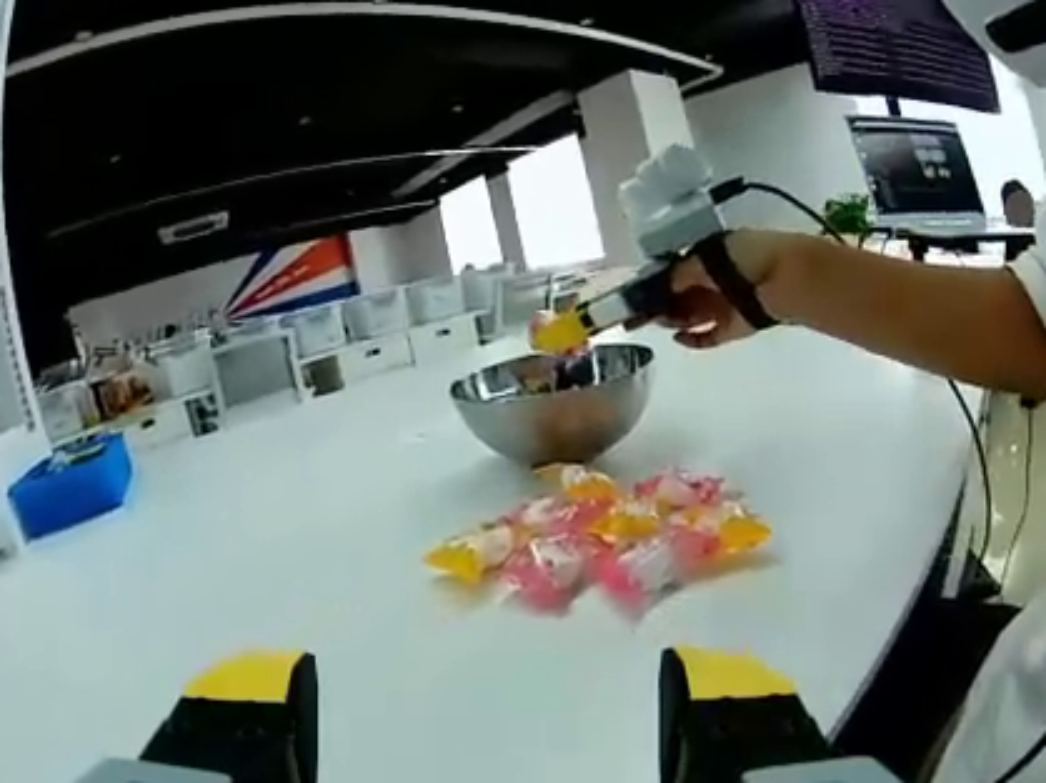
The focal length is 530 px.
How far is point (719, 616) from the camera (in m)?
0.244
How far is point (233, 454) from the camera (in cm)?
83.6
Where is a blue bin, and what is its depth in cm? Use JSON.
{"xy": [68, 484], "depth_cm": 60.4}
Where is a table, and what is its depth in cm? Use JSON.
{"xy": [116, 621], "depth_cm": 33.8}
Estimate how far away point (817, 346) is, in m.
0.706
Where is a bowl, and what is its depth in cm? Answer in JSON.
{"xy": [554, 404], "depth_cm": 41.3}
